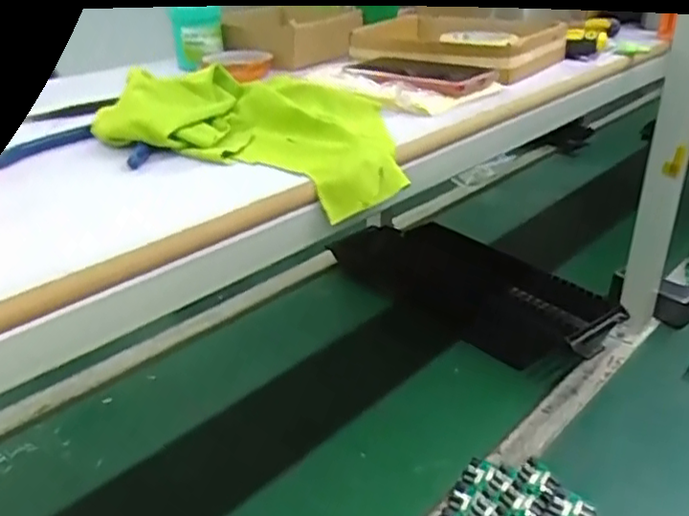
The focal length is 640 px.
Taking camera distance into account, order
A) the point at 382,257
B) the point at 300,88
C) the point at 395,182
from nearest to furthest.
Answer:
the point at 395,182 < the point at 300,88 < the point at 382,257

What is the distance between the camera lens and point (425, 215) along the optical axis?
1.758 metres

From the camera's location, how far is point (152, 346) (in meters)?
1.053

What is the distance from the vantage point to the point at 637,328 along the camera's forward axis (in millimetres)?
1047

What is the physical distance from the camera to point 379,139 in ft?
1.638

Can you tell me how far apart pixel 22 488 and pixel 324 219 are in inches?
23.97

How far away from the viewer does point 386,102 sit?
22.95 inches

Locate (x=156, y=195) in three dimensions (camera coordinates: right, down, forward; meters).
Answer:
(-0.145, -0.048, 0.497)

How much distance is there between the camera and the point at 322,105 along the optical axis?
586 millimetres

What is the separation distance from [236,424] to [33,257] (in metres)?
0.415

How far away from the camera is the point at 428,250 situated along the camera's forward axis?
3.745 ft

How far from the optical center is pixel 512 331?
1064mm

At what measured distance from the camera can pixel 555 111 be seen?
24.51 inches

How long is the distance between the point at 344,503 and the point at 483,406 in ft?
1.025

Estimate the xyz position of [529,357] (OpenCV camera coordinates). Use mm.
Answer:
(313, 169, 1088)

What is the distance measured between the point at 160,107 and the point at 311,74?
0.229 m

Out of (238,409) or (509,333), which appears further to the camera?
(509,333)

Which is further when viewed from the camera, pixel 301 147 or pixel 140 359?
pixel 140 359

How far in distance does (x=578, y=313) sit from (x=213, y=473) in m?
0.582

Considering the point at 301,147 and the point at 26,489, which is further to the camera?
the point at 26,489

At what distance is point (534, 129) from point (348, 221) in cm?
27.2

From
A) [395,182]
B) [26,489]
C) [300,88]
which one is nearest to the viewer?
[395,182]

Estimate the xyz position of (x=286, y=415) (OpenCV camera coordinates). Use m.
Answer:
(-0.081, 0.220, 0.898)
